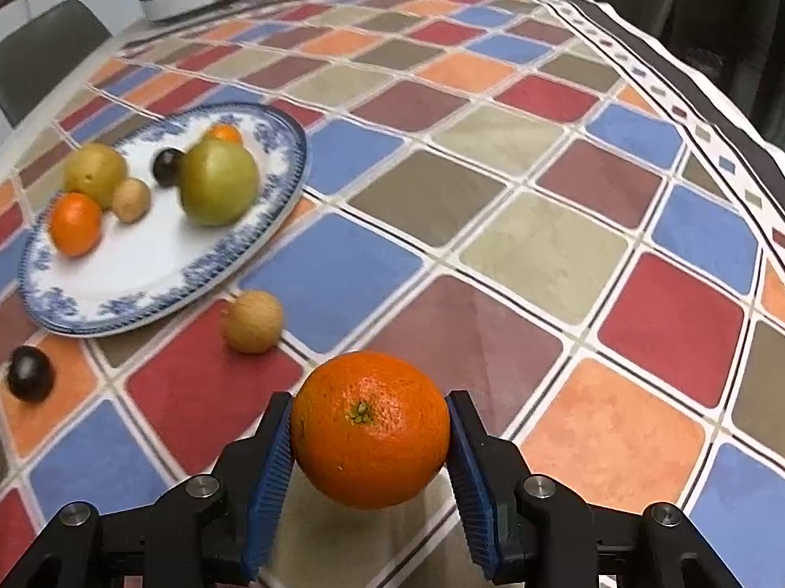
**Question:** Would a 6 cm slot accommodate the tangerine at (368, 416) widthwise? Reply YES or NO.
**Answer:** YES

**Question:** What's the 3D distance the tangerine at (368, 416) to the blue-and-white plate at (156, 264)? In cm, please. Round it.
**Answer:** approx. 18 cm

